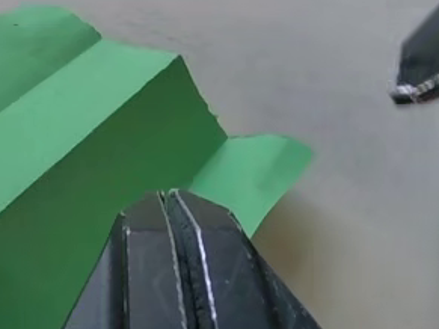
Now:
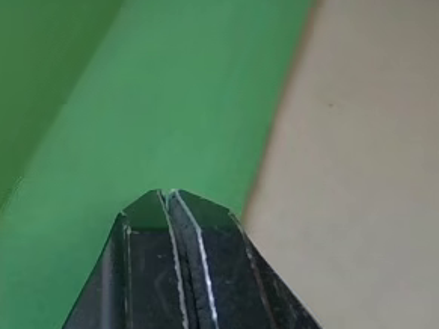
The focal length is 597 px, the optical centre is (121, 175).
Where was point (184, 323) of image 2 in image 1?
on the gripper
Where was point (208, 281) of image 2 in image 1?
on the gripper
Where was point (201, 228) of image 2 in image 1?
on the gripper
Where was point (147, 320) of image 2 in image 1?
on the gripper
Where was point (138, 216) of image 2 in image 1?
on the gripper
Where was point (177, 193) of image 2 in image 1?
on the gripper
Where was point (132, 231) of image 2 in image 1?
on the gripper
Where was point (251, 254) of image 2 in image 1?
on the gripper
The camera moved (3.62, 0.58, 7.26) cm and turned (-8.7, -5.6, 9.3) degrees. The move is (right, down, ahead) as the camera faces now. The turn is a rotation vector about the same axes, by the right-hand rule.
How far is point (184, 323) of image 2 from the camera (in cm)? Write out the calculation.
Same point in image 1: it moves with the camera, so can't triangulate
Depth by eye ≈ 6.3 cm
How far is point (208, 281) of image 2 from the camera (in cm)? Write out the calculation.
Same point in image 1: it moves with the camera, so can't triangulate
Depth by eye ≈ 6.7 cm
